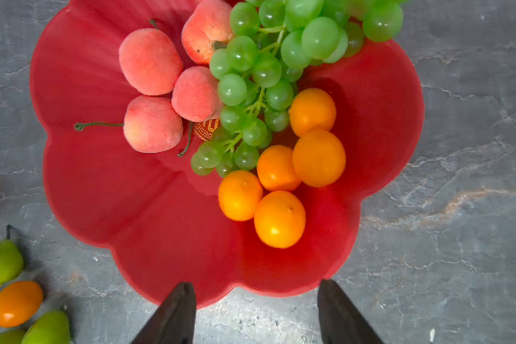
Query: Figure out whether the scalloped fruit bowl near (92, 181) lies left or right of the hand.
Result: The answer is left.
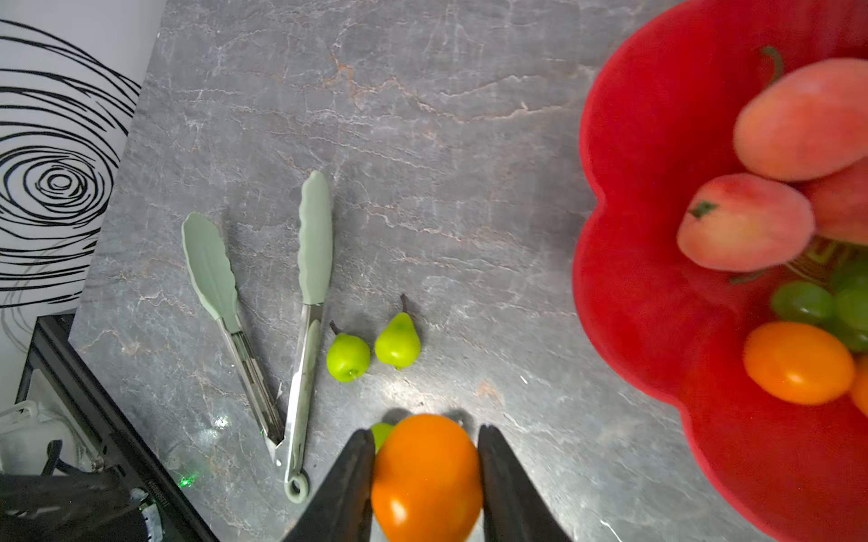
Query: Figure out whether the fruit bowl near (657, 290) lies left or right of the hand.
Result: The answer is right.
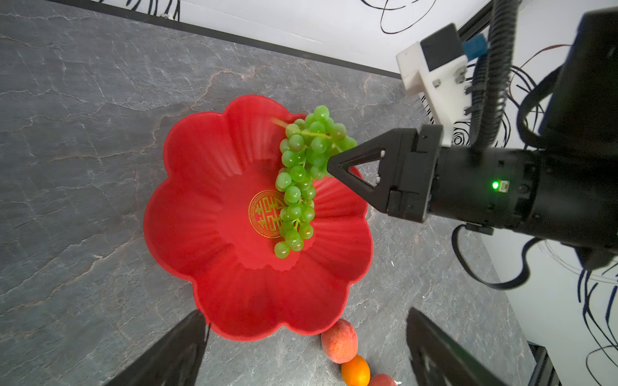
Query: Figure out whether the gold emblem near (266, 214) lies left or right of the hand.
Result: The answer is left.
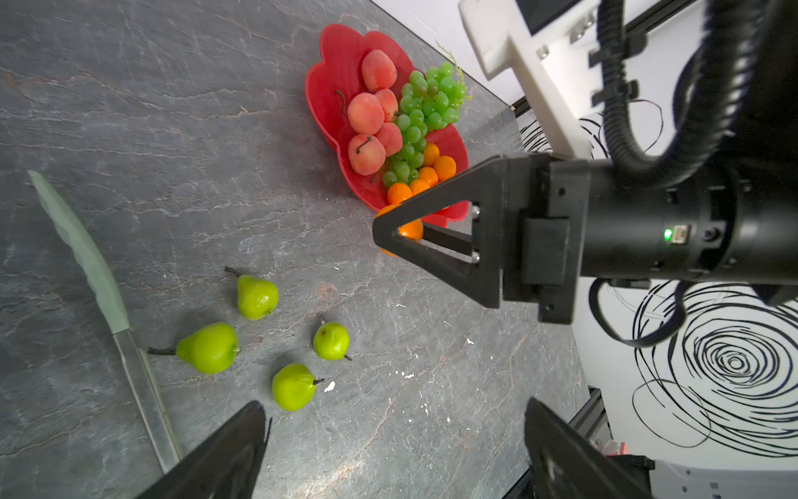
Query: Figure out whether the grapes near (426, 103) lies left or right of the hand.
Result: The answer is right.
